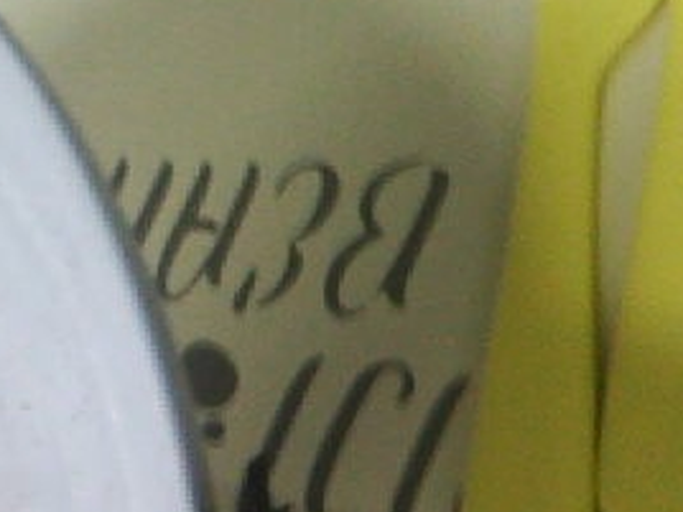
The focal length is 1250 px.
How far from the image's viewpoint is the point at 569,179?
0.224m

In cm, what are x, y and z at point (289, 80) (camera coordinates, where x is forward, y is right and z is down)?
(25.7, -1.1, -3.6)

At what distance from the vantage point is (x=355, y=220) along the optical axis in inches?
9.57

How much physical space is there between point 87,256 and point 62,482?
1.15 inches

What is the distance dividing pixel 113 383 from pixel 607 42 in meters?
0.133

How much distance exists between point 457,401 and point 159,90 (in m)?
0.097

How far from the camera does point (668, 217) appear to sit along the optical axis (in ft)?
0.703

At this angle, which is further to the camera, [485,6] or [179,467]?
[485,6]

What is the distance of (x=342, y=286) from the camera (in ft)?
0.789

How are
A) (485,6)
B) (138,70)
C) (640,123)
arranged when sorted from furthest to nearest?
(138,70)
(485,6)
(640,123)

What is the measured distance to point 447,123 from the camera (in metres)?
0.240

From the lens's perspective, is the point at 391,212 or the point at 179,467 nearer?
the point at 179,467

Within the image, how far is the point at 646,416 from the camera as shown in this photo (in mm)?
207

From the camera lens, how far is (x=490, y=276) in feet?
0.752

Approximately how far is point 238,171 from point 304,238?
0.072 feet

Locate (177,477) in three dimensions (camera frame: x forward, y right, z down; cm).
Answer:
(10.7, -1.4, 1.9)

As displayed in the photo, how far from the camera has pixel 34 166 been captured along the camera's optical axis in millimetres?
132

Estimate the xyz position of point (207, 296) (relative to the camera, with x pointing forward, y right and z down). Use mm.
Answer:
(253, -27, 8)

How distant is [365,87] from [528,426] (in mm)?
76

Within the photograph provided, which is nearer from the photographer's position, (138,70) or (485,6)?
(485,6)

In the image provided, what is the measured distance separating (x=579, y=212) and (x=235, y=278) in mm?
69

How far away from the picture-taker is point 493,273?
229mm

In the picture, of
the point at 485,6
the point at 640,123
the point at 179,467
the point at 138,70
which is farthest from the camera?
the point at 138,70
